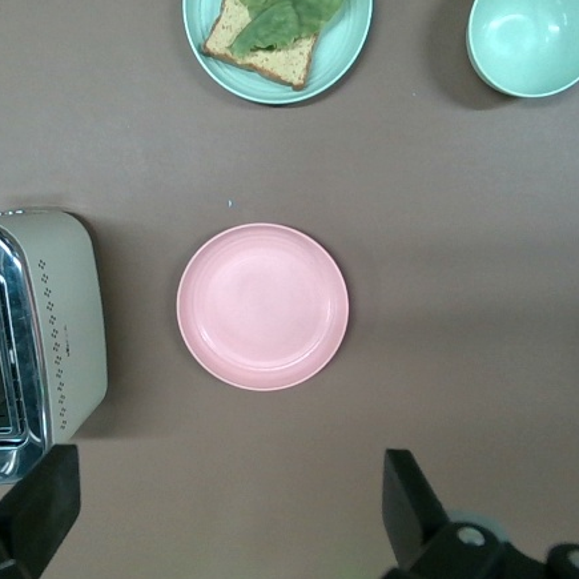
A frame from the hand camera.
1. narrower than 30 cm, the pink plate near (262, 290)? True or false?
true
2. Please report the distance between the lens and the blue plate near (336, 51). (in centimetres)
55.8 cm
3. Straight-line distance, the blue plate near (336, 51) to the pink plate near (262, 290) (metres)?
0.279 m
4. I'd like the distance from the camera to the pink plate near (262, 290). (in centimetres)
61.5 cm
